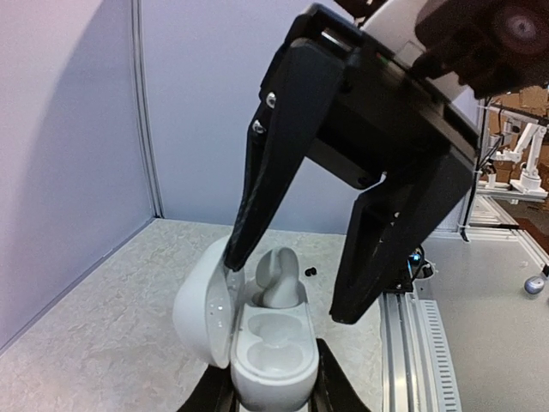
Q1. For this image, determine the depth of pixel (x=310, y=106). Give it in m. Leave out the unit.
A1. 0.088

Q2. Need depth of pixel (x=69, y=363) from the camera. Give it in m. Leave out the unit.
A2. 0.388

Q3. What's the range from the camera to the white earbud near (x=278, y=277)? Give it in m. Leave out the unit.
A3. 0.102

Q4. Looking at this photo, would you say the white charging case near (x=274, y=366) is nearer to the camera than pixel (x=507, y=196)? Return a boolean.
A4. true

